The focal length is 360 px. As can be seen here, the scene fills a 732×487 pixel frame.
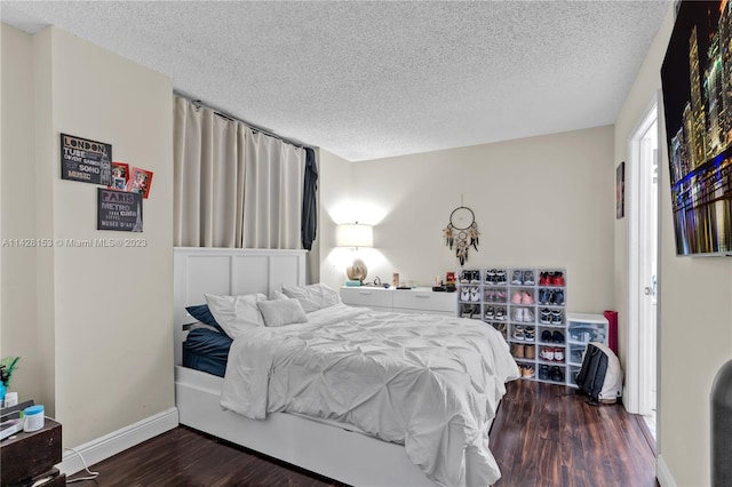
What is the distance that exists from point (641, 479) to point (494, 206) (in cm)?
291

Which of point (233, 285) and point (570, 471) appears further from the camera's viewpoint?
point (233, 285)

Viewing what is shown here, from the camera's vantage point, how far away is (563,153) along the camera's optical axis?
156 inches

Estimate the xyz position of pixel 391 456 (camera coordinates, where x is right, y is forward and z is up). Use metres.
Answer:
(0.13, 1.85, -1.10)

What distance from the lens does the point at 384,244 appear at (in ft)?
16.6

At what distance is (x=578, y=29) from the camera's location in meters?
2.12

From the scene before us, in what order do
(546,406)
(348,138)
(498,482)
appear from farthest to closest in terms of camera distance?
(348,138) → (546,406) → (498,482)

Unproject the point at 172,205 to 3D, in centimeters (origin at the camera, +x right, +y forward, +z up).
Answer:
(-151, 278, 30)

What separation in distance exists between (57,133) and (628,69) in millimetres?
3785

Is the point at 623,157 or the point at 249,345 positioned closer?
the point at 249,345

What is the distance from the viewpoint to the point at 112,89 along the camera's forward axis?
238 centimetres

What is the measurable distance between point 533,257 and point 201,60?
12.3ft

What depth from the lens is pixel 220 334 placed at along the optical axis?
109 inches

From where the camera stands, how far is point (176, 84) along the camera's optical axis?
2.83m

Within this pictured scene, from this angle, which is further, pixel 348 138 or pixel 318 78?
pixel 348 138

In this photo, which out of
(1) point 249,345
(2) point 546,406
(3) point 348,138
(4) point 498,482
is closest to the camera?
(4) point 498,482

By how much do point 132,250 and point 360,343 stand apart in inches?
67.4

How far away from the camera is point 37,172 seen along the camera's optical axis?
85.8 inches

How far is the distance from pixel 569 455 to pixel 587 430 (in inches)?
18.0

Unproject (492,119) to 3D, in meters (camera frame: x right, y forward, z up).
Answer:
(1.26, 3.56, 1.23)

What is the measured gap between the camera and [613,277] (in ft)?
12.2

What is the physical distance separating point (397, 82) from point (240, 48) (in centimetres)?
115

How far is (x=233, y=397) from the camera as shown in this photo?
236 cm
